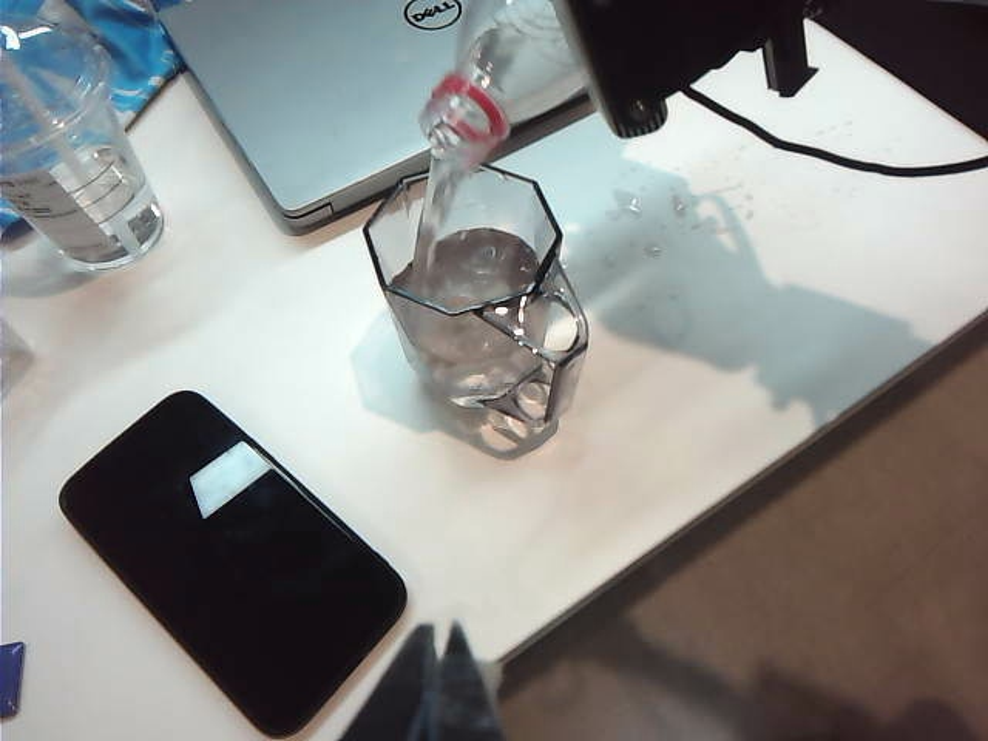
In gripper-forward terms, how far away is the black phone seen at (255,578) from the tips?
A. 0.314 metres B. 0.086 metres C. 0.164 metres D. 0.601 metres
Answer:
C
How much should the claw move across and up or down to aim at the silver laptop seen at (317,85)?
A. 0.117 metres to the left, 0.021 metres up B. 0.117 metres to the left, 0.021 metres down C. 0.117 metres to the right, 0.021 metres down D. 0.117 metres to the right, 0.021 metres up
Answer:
A
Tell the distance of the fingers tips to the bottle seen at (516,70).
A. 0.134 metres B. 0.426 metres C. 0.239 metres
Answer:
C
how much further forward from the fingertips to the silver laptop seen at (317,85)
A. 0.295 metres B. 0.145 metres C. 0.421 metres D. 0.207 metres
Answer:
C
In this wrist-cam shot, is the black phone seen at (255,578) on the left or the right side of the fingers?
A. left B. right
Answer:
A
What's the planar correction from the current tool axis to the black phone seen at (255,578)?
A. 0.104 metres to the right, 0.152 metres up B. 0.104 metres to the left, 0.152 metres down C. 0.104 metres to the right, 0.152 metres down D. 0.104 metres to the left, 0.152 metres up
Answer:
B
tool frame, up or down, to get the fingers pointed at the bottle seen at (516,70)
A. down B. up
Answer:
B
